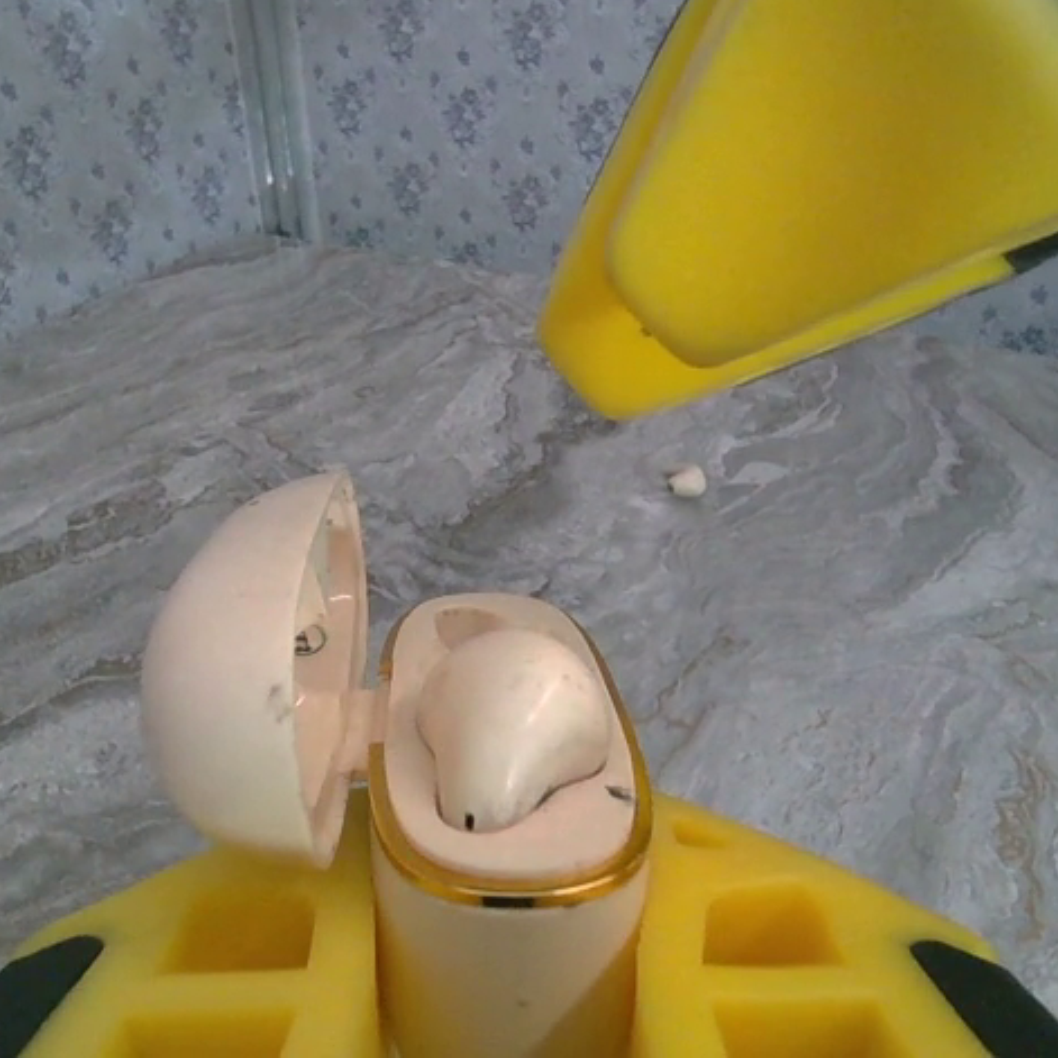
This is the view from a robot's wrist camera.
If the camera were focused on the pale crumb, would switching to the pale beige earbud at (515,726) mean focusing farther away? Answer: no
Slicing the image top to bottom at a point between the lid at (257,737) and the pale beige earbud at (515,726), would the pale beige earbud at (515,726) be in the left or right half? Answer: right
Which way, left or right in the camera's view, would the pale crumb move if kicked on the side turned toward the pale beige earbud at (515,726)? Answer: right
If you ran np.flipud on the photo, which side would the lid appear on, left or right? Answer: left
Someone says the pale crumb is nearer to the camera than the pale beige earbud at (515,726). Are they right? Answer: no
